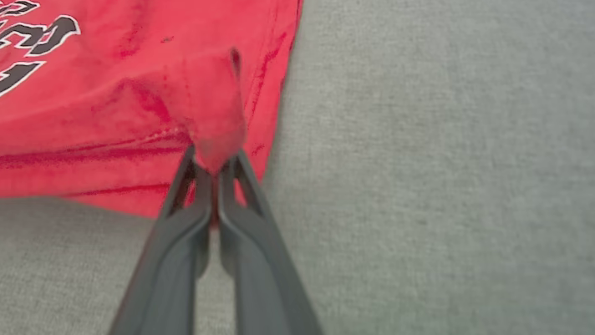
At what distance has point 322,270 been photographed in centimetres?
17.0

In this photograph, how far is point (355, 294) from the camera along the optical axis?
0.165m

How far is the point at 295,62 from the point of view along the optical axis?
230mm

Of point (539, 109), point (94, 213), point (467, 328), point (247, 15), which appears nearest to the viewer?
point (467, 328)

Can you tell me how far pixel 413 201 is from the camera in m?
0.184

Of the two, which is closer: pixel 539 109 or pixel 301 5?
pixel 539 109

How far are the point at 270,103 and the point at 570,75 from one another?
143mm

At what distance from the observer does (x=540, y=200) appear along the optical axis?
0.184 meters

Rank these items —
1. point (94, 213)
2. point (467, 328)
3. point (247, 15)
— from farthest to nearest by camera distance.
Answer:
point (247, 15) → point (94, 213) → point (467, 328)

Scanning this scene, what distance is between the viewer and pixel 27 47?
0.228 meters

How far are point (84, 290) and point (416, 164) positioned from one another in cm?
15.4

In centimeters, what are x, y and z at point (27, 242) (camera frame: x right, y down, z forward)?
(-12.7, 3.7, 17.6)

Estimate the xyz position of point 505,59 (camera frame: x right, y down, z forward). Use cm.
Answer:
(10.3, -5.5, 22.6)

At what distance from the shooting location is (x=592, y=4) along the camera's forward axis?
0.248 meters

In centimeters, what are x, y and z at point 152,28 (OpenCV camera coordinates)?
(-9.3, -9.1, 25.0)

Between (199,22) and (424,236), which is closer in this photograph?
(424,236)

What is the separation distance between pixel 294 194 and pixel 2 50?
0.703 ft

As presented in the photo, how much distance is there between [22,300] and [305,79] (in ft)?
0.569

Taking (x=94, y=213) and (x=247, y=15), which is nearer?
(x=94, y=213)

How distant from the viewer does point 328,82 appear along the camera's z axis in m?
0.220

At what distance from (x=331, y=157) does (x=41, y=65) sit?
0.173 m

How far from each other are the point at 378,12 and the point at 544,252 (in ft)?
0.501

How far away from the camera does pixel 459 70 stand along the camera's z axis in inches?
8.73
